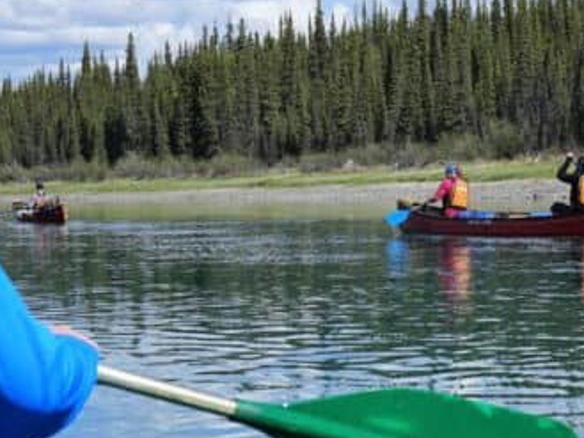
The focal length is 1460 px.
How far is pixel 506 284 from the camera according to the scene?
89.6 feet

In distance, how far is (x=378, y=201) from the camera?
7334 cm

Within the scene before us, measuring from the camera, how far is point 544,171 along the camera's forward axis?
72.5m

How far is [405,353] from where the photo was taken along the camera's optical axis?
18.2m

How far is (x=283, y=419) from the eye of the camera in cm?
388

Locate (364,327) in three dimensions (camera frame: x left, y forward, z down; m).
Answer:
(-1.06, 21.22, 1.57)

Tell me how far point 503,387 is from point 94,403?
4.24 meters

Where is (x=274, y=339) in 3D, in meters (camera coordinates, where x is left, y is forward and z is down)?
(0.24, 19.98, 1.64)

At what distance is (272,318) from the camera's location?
22.5m

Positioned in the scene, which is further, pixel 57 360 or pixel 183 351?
pixel 183 351

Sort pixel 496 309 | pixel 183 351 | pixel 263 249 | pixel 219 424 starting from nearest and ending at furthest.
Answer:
pixel 219 424 → pixel 183 351 → pixel 496 309 → pixel 263 249

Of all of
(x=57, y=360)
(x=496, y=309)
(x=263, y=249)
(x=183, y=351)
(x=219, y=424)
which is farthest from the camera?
(x=263, y=249)

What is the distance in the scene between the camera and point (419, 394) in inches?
161

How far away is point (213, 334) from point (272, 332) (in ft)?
2.76

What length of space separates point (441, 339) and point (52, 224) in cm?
4162

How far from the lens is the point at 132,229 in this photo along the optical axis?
54.1 metres

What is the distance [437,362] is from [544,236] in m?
21.4

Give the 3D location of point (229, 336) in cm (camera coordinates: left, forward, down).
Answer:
(87, 2062, 164)

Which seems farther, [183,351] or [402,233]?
[402,233]

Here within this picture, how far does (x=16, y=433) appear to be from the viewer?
283cm

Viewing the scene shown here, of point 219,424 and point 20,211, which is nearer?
point 219,424

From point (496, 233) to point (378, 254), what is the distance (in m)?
4.60

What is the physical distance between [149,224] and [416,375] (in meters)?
42.4
